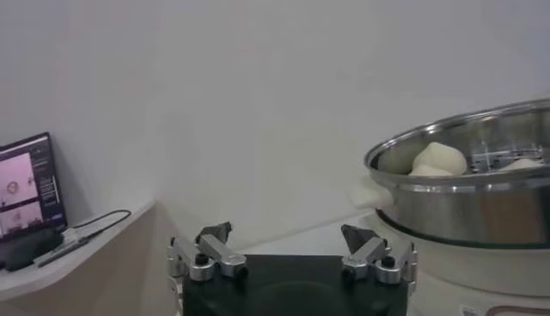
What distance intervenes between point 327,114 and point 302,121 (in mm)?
64

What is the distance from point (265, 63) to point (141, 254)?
618 millimetres

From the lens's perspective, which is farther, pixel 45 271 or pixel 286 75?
pixel 286 75

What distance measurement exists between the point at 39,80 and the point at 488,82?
3.691ft

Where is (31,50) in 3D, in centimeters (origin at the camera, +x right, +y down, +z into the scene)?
(-62.8, -29.0, 72.5)

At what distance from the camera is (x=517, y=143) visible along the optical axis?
43.9cm

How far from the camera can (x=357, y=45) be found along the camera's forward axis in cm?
67.1

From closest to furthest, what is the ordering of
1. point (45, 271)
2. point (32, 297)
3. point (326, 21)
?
point (45, 271)
point (326, 21)
point (32, 297)

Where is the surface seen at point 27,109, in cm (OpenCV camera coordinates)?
(-65.8, -14.2, 74.8)

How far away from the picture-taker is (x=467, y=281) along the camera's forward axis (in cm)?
29.2

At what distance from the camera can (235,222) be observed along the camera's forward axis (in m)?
0.758

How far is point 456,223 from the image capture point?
10.76 inches

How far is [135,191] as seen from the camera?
76.2 cm

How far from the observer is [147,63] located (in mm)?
710

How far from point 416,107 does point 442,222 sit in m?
0.479

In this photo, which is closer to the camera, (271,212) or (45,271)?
(45,271)

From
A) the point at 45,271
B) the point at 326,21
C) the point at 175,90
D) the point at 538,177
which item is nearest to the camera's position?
the point at 538,177

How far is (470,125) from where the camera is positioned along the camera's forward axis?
46.8 centimetres

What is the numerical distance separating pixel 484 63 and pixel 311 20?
417 mm

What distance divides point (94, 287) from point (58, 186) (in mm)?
310

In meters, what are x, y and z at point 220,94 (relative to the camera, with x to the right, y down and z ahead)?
(-0.137, -0.172, 0.710)

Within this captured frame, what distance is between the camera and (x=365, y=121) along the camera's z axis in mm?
699

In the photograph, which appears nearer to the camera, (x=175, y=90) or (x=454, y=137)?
(x=454, y=137)
